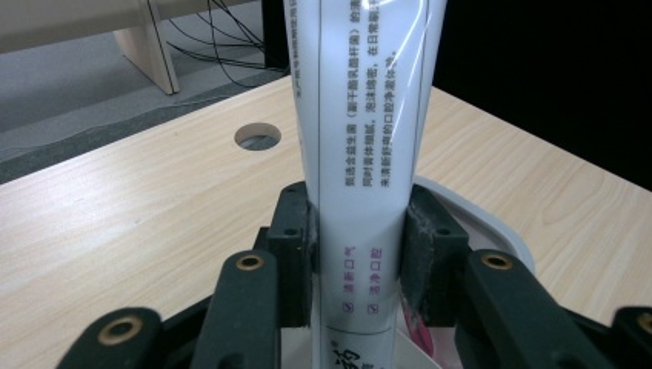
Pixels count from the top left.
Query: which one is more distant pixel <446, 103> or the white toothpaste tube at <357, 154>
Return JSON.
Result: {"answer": "pixel <446, 103>"}
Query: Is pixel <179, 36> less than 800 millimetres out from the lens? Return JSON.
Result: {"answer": false}
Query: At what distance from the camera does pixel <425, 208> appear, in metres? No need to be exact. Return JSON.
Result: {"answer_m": 0.09}
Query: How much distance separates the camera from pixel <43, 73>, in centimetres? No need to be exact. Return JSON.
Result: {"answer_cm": 157}
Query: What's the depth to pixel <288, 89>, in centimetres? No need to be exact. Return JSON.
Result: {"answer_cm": 43}
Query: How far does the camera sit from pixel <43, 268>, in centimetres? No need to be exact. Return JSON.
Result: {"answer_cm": 23}
